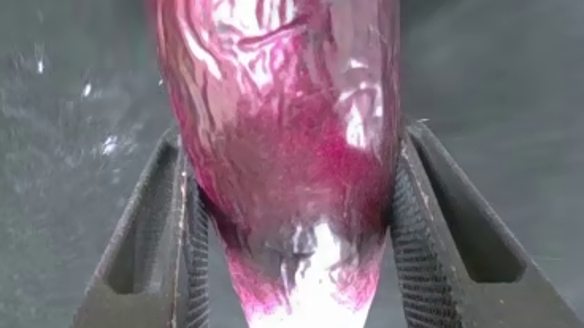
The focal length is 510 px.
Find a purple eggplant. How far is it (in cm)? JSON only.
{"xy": [275, 40], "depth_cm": 7.8}
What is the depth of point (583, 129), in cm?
17.7
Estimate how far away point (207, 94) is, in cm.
8.4
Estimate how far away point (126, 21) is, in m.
0.14
